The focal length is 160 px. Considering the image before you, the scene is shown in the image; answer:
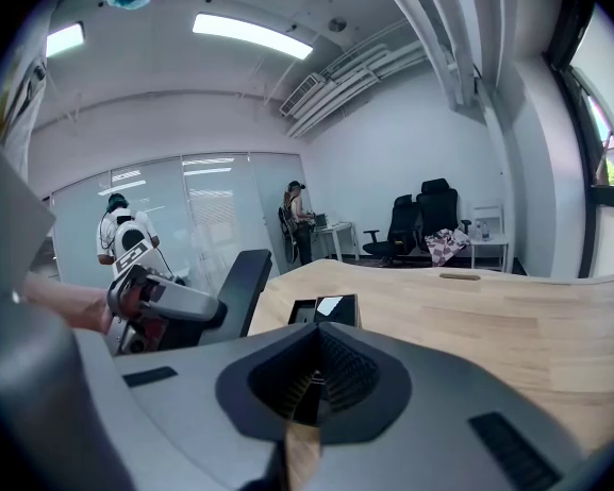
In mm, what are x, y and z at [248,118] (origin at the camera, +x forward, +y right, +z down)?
(2495, -1129, -2367)

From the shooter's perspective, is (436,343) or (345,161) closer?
(436,343)

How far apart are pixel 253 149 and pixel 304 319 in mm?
3164

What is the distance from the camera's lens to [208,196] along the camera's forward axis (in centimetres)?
227.3

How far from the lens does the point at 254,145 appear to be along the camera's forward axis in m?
2.630

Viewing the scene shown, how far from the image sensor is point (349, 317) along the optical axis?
8.58 inches

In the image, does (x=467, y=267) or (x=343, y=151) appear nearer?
(x=467, y=267)

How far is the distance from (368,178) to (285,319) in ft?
8.313

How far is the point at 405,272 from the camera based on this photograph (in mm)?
468

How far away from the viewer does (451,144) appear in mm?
1316

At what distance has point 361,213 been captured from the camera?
8.546 ft

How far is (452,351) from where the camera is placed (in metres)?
0.166

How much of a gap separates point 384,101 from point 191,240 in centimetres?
354.8

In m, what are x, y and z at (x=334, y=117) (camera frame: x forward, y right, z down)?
(2.516, 0.480, -2.396)

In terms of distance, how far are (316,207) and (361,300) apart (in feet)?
10.236

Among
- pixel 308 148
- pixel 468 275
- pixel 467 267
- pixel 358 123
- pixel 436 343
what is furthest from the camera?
pixel 308 148

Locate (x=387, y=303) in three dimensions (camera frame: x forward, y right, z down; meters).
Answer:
(0.348, 0.193, 0.141)

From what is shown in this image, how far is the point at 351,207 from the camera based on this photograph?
273.0 cm

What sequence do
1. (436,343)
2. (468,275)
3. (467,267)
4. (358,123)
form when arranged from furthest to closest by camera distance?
(358,123)
(467,267)
(468,275)
(436,343)

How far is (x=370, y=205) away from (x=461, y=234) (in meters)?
1.405

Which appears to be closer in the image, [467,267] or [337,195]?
[467,267]

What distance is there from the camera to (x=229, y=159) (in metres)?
2.422

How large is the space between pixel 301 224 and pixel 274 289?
197.2 cm
